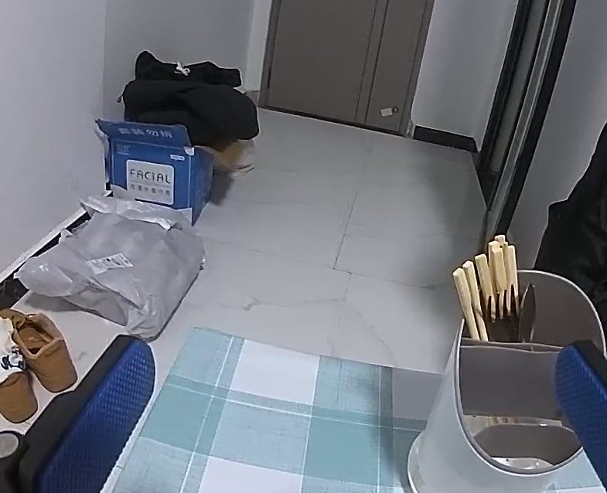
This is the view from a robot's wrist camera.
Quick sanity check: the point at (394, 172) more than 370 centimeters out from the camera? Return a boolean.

false

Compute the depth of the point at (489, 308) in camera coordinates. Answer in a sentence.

In this image, the depth of the point at (489, 308) is roughly 29.3 centimeters.

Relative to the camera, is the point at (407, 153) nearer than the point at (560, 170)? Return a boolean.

false

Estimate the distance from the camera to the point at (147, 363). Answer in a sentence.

The point at (147, 363) lies at roughly 10.9 centimeters from the camera.

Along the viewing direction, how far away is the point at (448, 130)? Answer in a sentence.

From the lens, the point at (448, 130) is about 251.8 centimeters away.

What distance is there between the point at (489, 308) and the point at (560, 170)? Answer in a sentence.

The 3D distance between the point at (489, 308) and the point at (560, 170) comes to 99.6 centimeters.

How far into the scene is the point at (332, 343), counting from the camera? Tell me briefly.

The point at (332, 343) sits 110.4 centimeters from the camera.

